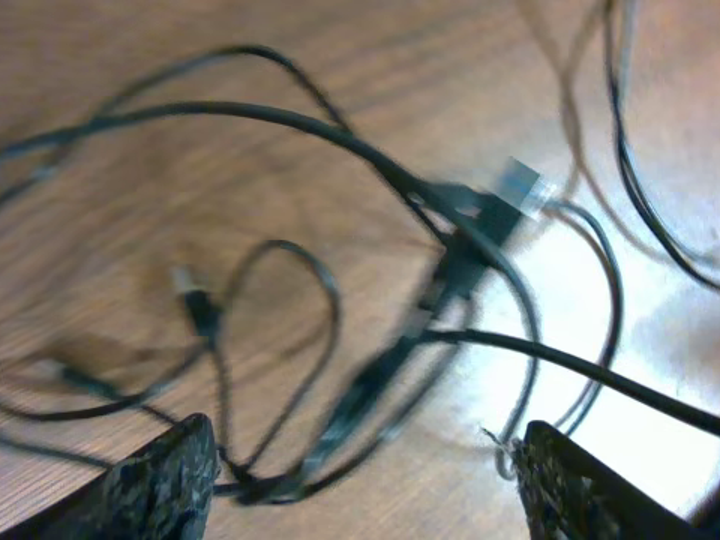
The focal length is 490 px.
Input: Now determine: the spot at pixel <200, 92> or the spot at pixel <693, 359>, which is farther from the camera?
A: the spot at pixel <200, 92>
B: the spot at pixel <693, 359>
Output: B
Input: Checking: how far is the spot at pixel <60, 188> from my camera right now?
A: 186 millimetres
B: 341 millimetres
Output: A
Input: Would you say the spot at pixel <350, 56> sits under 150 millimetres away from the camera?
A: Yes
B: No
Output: B
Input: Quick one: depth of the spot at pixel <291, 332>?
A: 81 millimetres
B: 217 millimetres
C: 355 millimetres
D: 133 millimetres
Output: B
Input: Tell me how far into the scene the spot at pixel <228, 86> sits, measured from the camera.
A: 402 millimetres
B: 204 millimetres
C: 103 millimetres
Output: B
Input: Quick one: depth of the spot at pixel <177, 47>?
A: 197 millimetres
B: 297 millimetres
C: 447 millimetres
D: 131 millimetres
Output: A
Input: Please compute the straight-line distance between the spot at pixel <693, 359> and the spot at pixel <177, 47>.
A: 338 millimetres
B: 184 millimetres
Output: A
